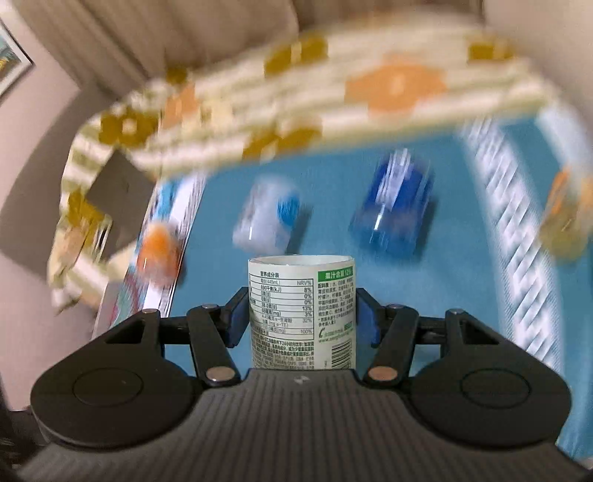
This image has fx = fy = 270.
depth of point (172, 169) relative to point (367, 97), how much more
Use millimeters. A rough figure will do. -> approx. 187 millimetres
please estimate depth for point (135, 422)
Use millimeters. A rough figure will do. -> approx. 35 millimetres
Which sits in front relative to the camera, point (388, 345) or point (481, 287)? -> point (388, 345)
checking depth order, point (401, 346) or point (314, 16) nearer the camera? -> point (401, 346)
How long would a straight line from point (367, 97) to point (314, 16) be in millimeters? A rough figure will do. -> approx. 738 millimetres
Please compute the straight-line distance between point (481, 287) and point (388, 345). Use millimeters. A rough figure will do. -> approx. 211 millimetres
